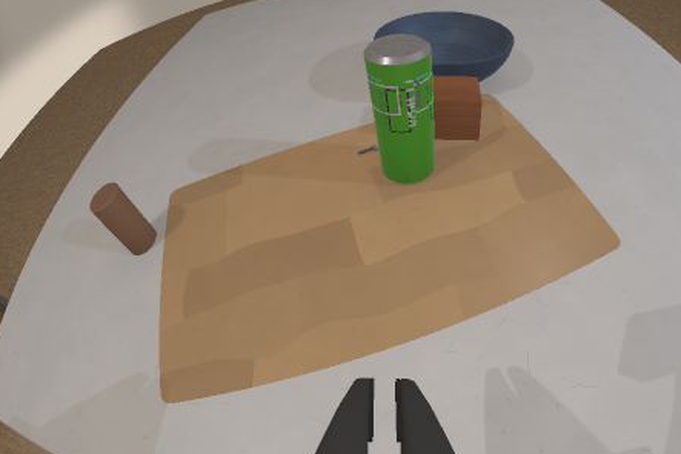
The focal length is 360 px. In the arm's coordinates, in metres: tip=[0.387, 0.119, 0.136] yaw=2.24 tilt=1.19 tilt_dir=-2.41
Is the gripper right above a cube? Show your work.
Cube: pixel (457, 108)
Where the gripper would land if it went straight down: (400, 414)
Offset right in the picture ≈ 0.066 m
Offset up in the picture ≈ 0.270 m
Picture right, in the arm's axes = (cos(yaw), sin(yaw)) = (cos(2.24), sin(2.24)) = (-0.620, 0.784)
Picture up, in the arm's axes = (-sin(yaw), cos(yaw)) = (-0.784, -0.620)
Move = offset right * picture right + offset up * picture up = 0.066 * (-0.620, 0.784) + 0.270 * (-0.784, -0.620) = (-0.253, -0.116) m
New position = tip + move = (0.387, 0.119) + (-0.253, -0.116) = (0.134, 0.003) m
Length of the move = sqrt((-0.253)^2 + (-0.116)^2) = 0.278 m
Lined up (within 0.02 m)? 0.278 >= 0.02, so no
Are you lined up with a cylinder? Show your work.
Cylinder: pixel (123, 219)
Where the gripper would land if it went straight down: (400, 414)
Offset right in the picture ≈ -0.265 m
Offset up in the picture ≈ 0.145 m
Picture right, in the arm's axes = (cos(yaw), sin(yaw)) = (cos(2.24), sin(2.24)) = (-0.620, 0.784)
Picture up, in the arm's axes = (-sin(yaw), cos(yaw)) = (-0.784, -0.620)
Move = offset right * picture right + offset up * picture up = -0.265 * (-0.620, 0.784) + 0.145 * (-0.784, -0.620) = (0.051, -0.298) m
New position = tip + move = (0.387, 0.119) + (0.051, -0.298) = (0.438, -0.179) m
Length of the move = sqrt(0.051^2 + (-0.298)^2) = 0.302 m
Lined up (within 0.02 m)? 0.302 >= 0.02, so no
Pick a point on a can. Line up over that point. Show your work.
Can: pixel (401, 105)
Where the gripper would land if it went straight down: (400, 414)
Offset right in the picture ≈ 0.011 m
Offset up in the picture ≈ 0.204 m
Picture right, in the arm's axes = (cos(yaw), sin(yaw)) = (cos(2.24), sin(2.24)) = (-0.620, 0.784)
Picture up, in the arm's axes = (-sin(yaw), cos(yaw)) = (-0.784, -0.620)
Move = offset right * picture right + offset up * picture up = 0.011 * (-0.620, 0.784) + 0.204 * (-0.784, -0.620) = (-0.167, -0.118) m
New position = tip + move = (0.387, 0.119) + (-0.167, -0.118) = (0.220, 0.001) m
Length of the move = sqrt((-0.167)^2 + (-0.118)^2) = 0.204 m
Already lined up (within 0.02 m)? 0.204 >= 0.02, so no
